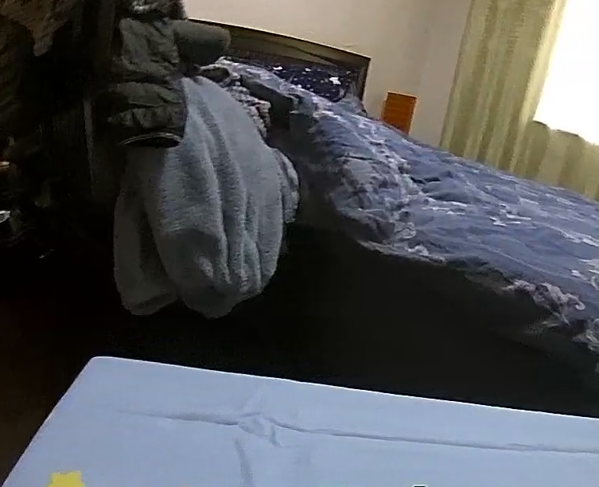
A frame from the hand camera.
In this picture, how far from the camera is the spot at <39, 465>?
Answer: 0.28 m.
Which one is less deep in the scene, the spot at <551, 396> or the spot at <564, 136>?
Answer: The spot at <551, 396>.
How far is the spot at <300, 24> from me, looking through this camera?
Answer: 2.66 m.
